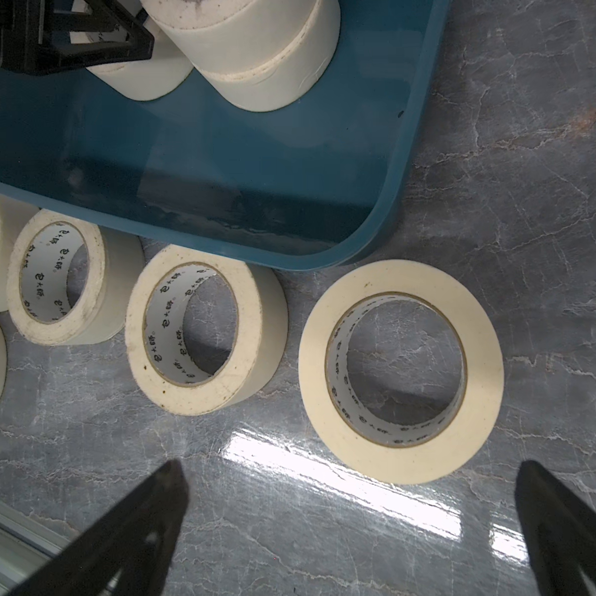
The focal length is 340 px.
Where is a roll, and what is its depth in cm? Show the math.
Position in the image: (411, 454)
Opposite edges: (299, 372), (503, 372)
Size in the image = 503 - 299 = 204 px
Actual size ≈ 11.4 cm
Depth = focal length × actual size / size in the image = 340 × 11.4 / 204 = 19.0 cm
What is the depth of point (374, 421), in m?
0.21
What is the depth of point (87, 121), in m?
0.33
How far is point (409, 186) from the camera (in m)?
0.23
